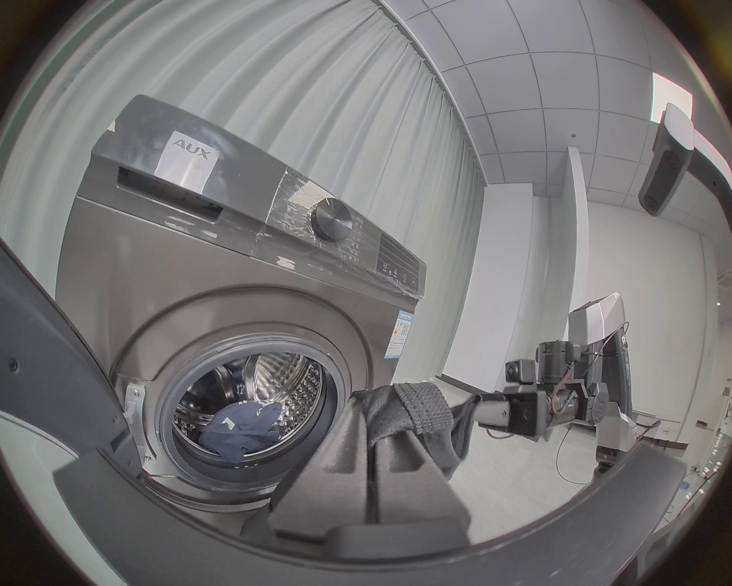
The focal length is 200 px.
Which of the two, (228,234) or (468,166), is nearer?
(228,234)

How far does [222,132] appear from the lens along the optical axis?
15.1 centimetres

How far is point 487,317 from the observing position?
6.614 ft

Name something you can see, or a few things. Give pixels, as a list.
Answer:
- garment [416, 416]

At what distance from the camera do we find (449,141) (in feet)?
4.92

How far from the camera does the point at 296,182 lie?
0.23m

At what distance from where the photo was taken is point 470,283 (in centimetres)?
221.5

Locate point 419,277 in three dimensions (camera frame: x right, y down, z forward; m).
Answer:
(0.129, -0.037, 0.465)

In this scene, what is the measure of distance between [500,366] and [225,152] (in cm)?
252.6

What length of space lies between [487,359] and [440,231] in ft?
4.93

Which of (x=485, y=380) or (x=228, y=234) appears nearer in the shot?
(x=228, y=234)

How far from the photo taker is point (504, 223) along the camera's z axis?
2116 millimetres

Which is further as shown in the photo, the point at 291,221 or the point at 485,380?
the point at 485,380

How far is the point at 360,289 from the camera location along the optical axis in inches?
13.18

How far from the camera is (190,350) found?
178 millimetres

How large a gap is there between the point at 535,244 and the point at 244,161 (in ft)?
9.44

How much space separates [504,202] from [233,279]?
305.5cm

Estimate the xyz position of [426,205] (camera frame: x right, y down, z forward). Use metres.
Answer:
(0.449, -0.635, 1.346)
